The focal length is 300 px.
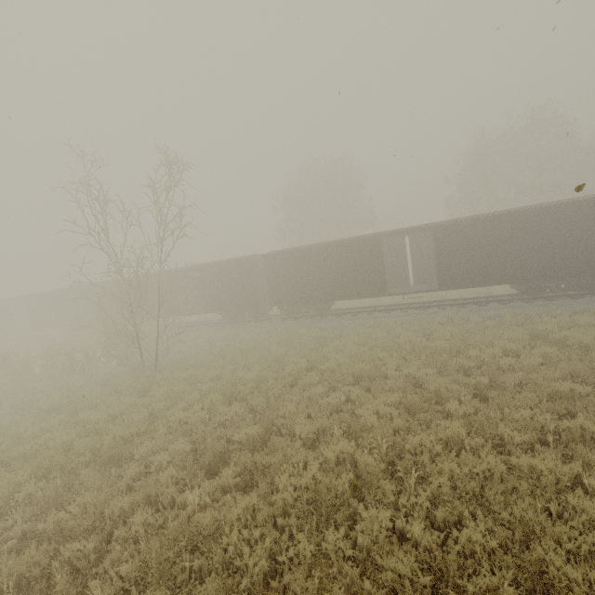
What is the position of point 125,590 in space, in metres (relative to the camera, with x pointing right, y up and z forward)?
(-2.55, -4.34, 4.40)

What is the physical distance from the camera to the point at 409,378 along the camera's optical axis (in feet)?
30.2

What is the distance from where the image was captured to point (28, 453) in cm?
816

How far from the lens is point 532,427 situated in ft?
20.3

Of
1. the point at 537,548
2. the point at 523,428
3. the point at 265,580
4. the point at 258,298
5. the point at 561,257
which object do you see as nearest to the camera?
the point at 537,548

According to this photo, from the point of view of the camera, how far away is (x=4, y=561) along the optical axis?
15.6 ft

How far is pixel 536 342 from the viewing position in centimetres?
1076

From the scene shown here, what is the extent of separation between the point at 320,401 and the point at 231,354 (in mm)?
7858

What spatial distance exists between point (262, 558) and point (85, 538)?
3309 millimetres

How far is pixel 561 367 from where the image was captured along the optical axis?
8.66m

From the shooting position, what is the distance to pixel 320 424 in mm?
7160

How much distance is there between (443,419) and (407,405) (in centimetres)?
92

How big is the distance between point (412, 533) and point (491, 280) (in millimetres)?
14994

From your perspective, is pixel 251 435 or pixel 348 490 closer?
pixel 348 490

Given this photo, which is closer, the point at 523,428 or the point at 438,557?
the point at 438,557

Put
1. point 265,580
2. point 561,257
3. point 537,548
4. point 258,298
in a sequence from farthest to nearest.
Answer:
1. point 258,298
2. point 561,257
3. point 265,580
4. point 537,548

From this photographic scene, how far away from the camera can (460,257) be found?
1614 centimetres

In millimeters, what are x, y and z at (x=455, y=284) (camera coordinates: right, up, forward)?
(8707, 745, 16438)

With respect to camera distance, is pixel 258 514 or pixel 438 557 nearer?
pixel 438 557

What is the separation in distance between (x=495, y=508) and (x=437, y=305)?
14818 millimetres

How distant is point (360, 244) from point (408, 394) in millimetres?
11266

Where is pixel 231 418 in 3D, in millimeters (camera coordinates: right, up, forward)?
(-1911, -3536, 8672)

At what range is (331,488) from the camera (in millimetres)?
5320
